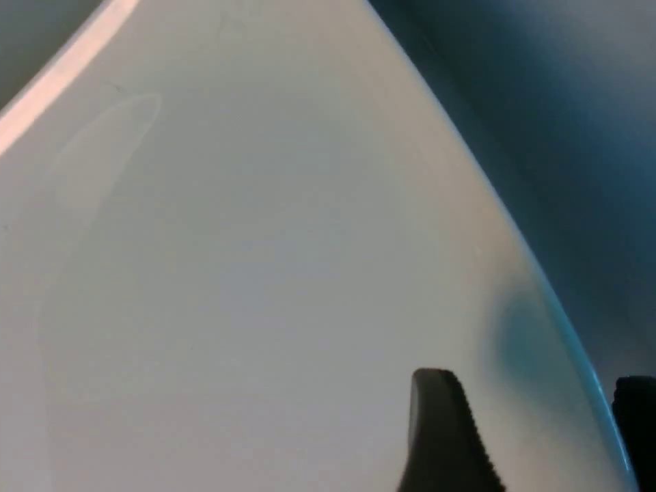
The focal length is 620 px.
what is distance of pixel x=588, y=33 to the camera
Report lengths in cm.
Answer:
17.8 cm.
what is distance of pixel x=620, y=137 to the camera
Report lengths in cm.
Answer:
18.9 cm.
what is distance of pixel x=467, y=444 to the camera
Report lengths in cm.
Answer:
9.0 cm.
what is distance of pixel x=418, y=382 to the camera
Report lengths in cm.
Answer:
11.1 cm.
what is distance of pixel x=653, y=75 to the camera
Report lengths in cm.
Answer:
16.2 cm.
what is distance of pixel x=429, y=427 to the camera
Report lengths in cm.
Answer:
9.4 cm.
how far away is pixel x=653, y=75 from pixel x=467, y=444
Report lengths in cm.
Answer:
12.0 cm.
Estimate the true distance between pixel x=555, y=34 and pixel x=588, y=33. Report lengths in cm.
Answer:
1.7 cm.
